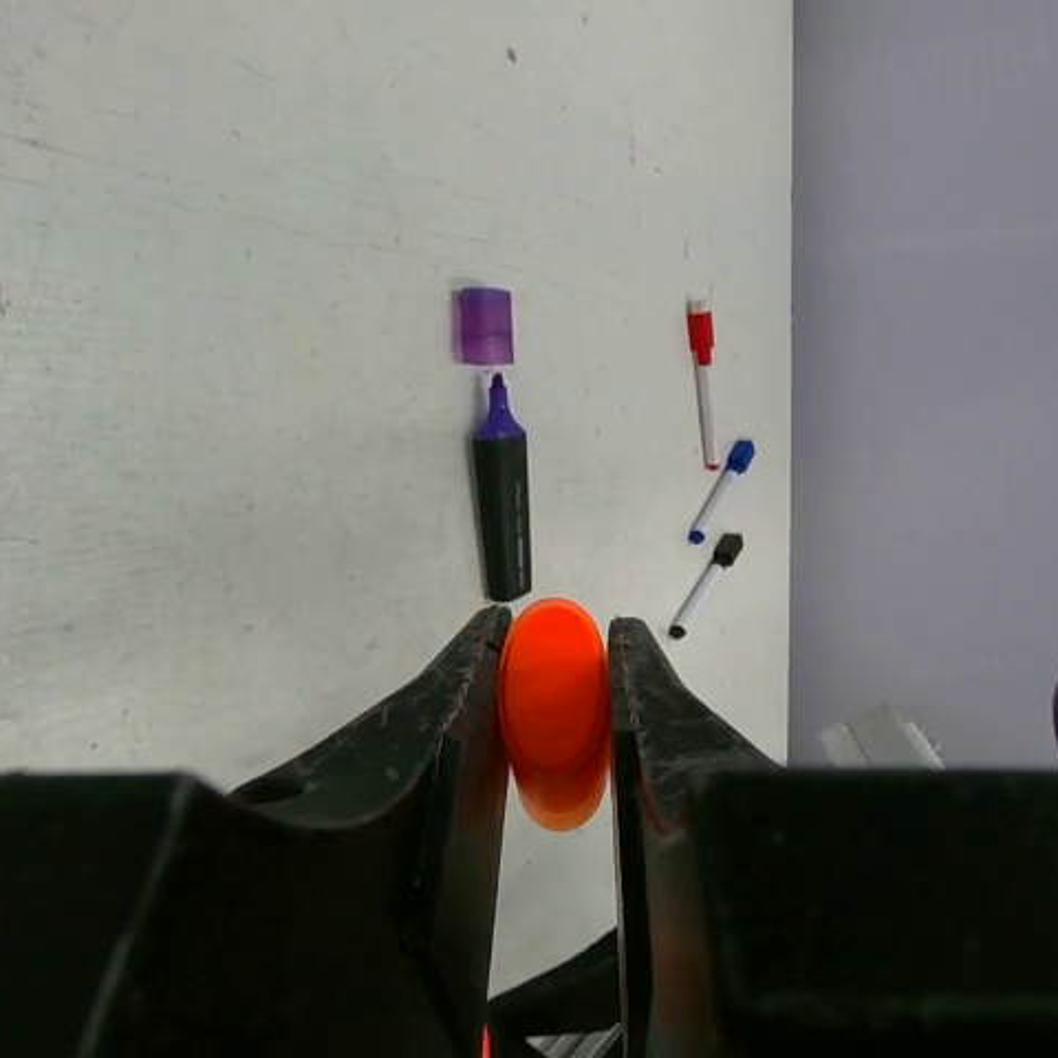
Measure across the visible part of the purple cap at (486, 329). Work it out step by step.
True size ~ 3.1 cm
Opposite edges: (486, 287), (486, 364)
Apparent size = 364 - 287 = 77 px
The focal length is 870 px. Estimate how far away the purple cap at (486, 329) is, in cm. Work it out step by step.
Distance = focal length * true size / apparent size = 870 * 3.1 / 77 = 35.0 cm
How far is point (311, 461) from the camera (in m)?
0.298
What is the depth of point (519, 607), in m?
0.405
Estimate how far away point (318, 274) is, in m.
0.295
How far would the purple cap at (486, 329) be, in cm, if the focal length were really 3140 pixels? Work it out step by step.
Distance = focal length * true size / apparent size = 3140 * 3.1 / 77 = 126.4 cm
